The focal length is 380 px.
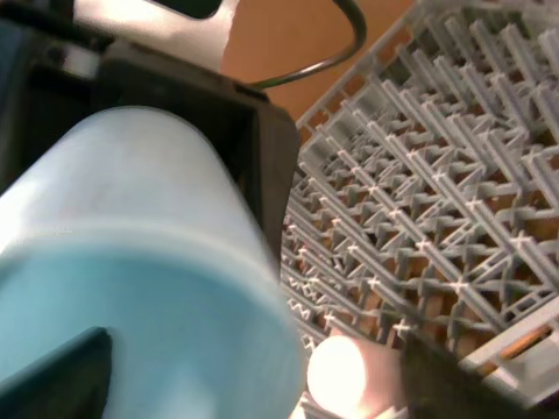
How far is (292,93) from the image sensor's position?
0.827 metres

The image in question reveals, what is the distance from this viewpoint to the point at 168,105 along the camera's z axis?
124mm

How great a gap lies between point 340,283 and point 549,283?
22.4cm

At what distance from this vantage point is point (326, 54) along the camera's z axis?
0.808 m

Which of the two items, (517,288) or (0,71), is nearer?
(0,71)

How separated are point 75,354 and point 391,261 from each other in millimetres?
422

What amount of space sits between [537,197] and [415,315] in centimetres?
16.4

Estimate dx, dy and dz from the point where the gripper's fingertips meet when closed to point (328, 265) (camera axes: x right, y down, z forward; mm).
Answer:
(71, 41, 415)

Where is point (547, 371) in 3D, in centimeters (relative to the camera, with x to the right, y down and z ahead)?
(17.2, 10.4, 25.3)

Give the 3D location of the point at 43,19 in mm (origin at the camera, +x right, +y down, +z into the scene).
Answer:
(-75, -61, 114)

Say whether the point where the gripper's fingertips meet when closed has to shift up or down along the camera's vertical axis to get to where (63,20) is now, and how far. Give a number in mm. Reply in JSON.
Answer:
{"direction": "up", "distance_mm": 96}

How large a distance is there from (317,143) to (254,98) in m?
0.513

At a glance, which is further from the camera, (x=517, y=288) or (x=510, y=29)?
(x=510, y=29)

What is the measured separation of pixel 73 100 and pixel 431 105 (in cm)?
46.2

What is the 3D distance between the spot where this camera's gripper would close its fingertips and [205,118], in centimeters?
7.7

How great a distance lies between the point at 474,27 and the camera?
0.531 metres

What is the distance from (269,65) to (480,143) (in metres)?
0.501

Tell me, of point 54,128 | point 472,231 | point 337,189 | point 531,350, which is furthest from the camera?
point 337,189

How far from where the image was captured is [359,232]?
20.17 inches

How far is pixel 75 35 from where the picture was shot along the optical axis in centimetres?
11.8

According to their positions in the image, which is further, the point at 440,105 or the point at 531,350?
the point at 440,105

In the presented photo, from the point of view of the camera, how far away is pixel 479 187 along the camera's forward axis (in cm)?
41.1

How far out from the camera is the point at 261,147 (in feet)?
0.403

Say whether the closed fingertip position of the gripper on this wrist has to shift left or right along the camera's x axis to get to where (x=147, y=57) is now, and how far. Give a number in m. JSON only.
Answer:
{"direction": "left", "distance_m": 0.037}

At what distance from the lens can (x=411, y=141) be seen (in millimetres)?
540

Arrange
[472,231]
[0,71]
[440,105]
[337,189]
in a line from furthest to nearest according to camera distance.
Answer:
[337,189], [440,105], [472,231], [0,71]

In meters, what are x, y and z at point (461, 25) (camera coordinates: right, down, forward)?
(0.266, -0.271, 0.568)
